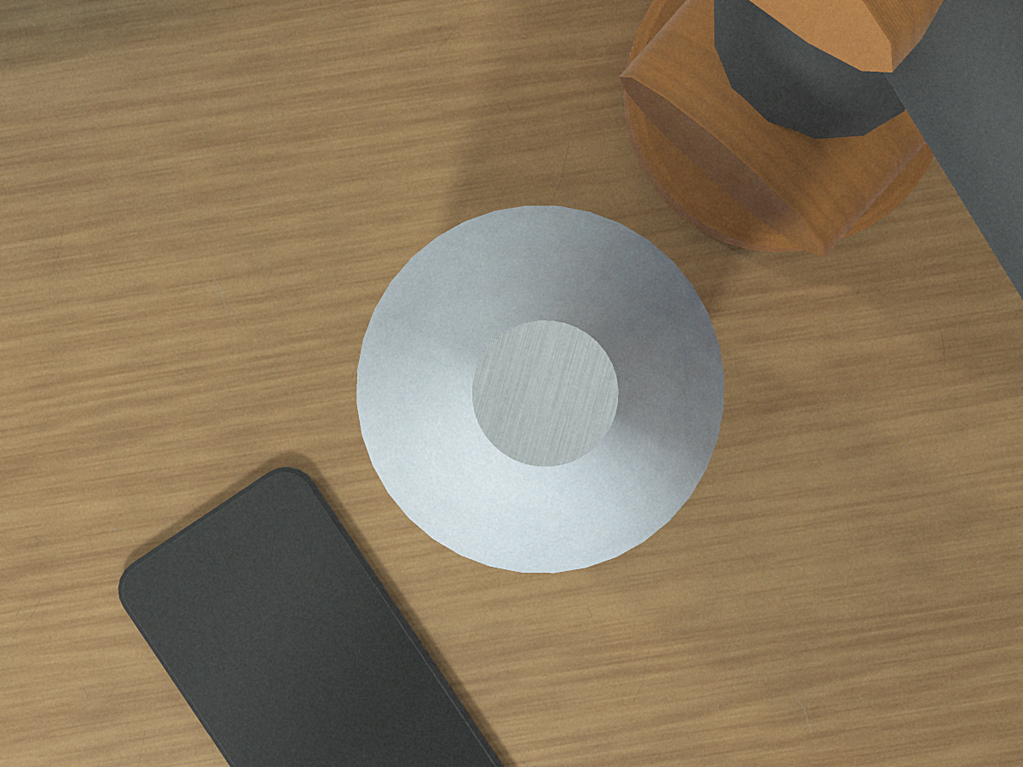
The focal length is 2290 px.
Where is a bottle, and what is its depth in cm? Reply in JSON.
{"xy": [540, 389], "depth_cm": 46.9}
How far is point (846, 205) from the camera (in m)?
0.653
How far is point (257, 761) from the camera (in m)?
0.773
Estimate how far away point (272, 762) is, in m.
0.773
